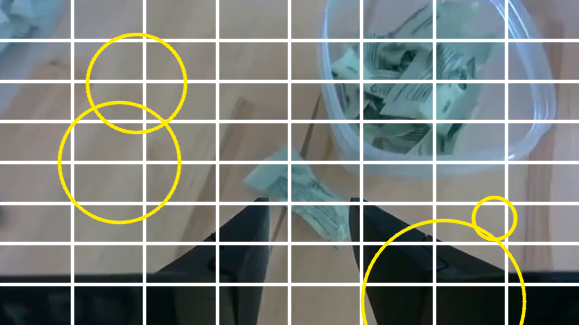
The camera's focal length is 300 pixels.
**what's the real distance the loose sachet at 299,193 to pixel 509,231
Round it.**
11 centimeters

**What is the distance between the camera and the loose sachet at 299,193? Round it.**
15 centimeters

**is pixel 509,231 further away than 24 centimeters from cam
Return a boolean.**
false

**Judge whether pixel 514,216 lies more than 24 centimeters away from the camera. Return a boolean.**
false

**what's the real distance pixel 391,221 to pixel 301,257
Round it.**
7 centimeters

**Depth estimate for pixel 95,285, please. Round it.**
4 centimeters

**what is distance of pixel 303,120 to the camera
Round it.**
17 centimeters

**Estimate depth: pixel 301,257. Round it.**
15 centimeters

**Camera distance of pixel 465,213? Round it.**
15 centimeters

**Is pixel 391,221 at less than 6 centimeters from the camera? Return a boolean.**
false

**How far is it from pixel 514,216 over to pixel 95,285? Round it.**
18 centimeters

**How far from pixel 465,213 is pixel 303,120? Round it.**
10 centimeters

